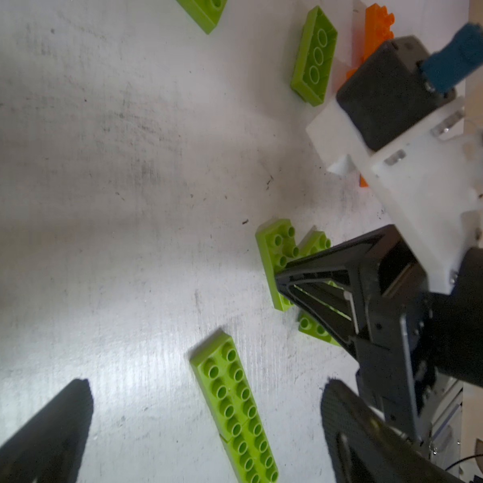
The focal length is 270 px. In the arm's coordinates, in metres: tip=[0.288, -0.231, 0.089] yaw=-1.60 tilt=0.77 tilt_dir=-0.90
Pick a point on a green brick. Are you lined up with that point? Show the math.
Green brick: pixel (320, 34)
Where the gripper would land, going straight down: (129, 335)
Offset right in the image ≈ 0.154 m
Offset up in the image ≈ 0.211 m
Image right, in the arm's axes = (cos(yaw), sin(yaw)) = (cos(-1.60), sin(-1.60)) = (-0.029, -1.000)
Image up, in the arm's axes = (-sin(yaw), cos(yaw)) = (1.000, -0.029)
Move = offset right × image right + offset up × image up = 0.154 × (-0.029, -1.000) + 0.211 × (1.000, -0.029) = (0.207, -0.160) m
Target = tip + move = (0.288, -0.231) + (0.207, -0.160) = (0.495, -0.391) m
Length of the move = √(0.207² + (-0.160)²) = 0.262 m
Lined up (within 0.02 m)? 0.262 ≥ 0.02, so no
